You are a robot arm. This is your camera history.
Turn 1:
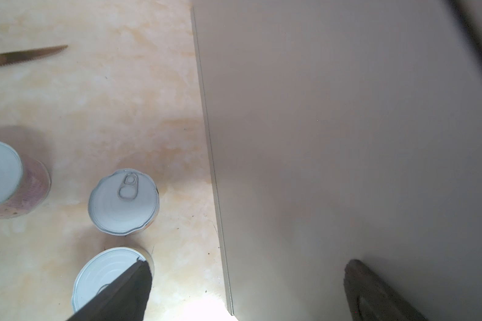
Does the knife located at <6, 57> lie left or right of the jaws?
left
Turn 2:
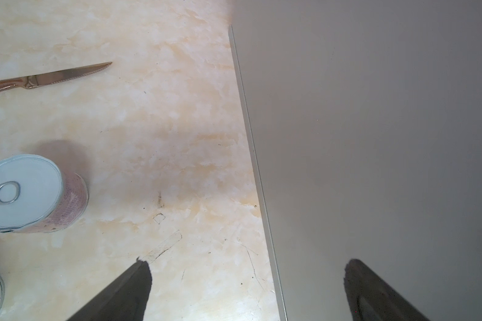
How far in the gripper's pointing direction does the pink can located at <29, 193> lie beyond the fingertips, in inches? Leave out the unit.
4.5
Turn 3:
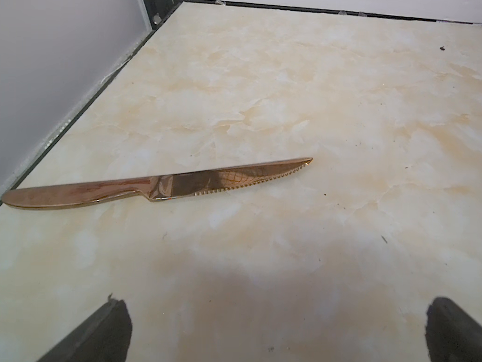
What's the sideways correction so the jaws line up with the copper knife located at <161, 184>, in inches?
3.1 to the left
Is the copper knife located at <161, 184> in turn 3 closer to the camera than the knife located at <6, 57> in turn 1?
Yes.
